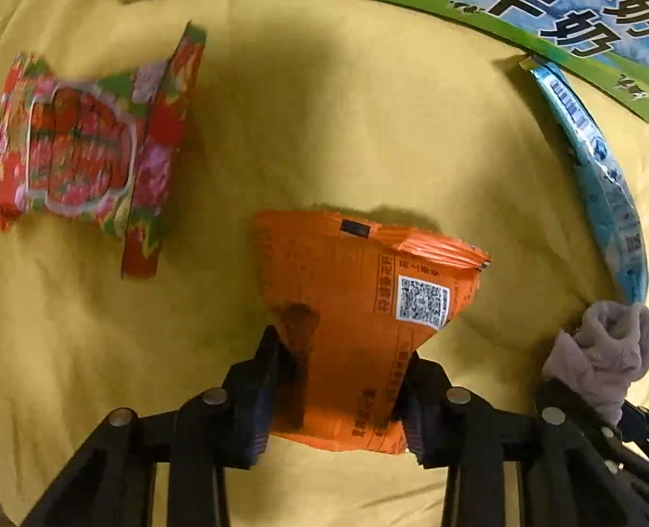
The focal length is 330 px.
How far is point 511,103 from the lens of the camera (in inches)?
4.16

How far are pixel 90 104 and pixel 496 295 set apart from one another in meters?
0.18

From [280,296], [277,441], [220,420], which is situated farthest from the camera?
[277,441]

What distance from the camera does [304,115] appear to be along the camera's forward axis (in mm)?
102

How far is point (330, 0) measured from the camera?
9.3 centimetres

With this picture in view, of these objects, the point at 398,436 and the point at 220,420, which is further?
the point at 398,436

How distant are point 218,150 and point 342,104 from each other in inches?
1.78

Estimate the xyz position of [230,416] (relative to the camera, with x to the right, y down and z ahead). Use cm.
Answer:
(-2.3, 3.7, 7.0)

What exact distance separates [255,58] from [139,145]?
0.05m

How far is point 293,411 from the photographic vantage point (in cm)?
9.4

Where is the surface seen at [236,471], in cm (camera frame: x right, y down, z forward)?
(-4.0, 9.4, 12.1)

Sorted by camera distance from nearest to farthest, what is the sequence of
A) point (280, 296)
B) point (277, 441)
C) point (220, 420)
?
point (220, 420), point (280, 296), point (277, 441)

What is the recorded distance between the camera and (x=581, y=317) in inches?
4.93

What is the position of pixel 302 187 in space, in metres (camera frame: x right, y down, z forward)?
(-0.007, -0.025, 0.106)

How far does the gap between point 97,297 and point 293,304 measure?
8.3 cm

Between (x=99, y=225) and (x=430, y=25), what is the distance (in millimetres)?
146

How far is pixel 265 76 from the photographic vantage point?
0.323ft

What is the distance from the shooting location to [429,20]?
0.10m

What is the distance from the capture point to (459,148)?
4.24 inches

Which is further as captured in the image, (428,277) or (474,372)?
(474,372)

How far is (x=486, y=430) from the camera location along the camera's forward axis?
0.201 ft

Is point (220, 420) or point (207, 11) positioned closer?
point (220, 420)

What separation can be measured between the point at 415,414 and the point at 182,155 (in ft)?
0.35
